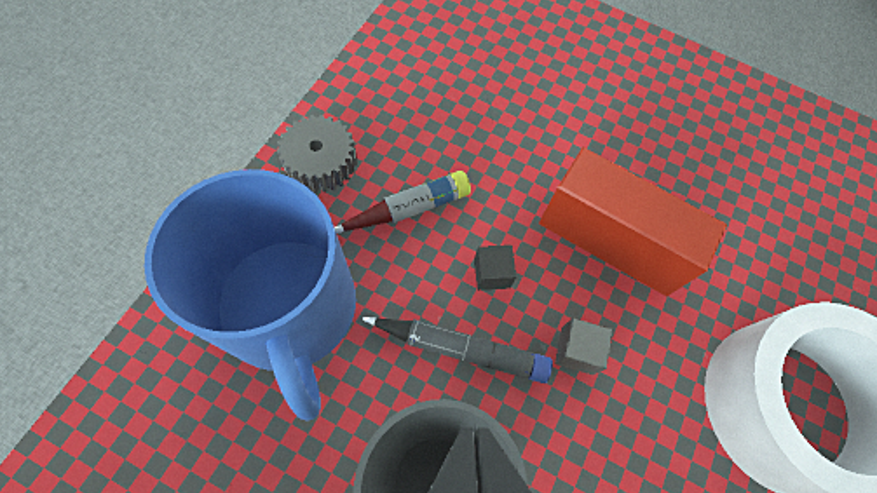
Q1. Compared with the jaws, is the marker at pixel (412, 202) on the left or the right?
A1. Left.

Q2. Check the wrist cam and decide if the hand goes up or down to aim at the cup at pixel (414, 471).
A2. Down.

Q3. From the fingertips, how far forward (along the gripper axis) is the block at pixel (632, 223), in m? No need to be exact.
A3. 0.14 metres.

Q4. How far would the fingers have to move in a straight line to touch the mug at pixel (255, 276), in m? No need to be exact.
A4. 0.20 metres.

